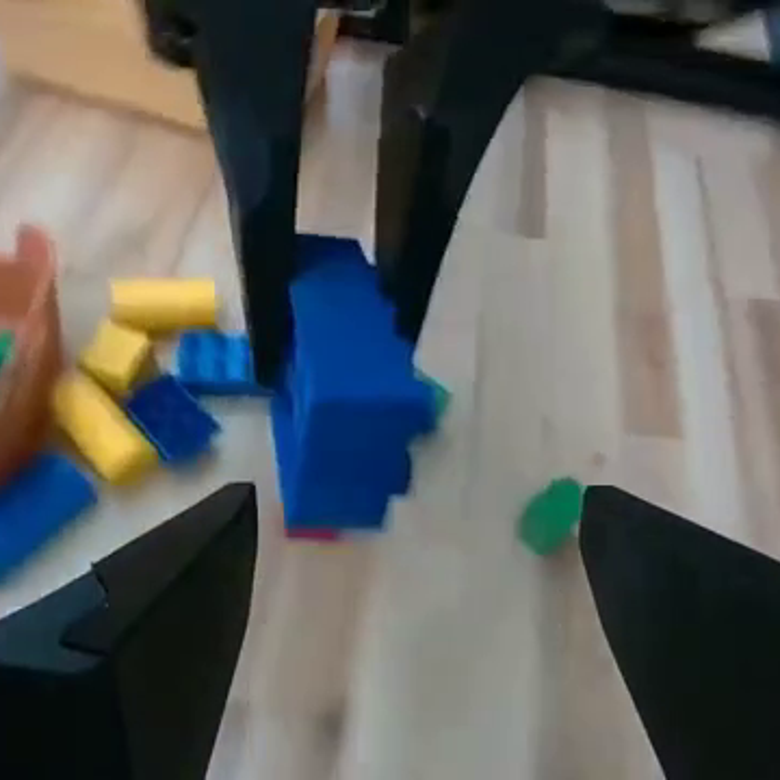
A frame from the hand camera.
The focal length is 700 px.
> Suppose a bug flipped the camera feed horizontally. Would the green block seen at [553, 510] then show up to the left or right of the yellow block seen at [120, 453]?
left
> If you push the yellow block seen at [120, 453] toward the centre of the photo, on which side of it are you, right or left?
left
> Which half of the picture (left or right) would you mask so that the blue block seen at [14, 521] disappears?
left
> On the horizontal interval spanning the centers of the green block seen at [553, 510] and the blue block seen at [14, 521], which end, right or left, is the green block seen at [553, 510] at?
right
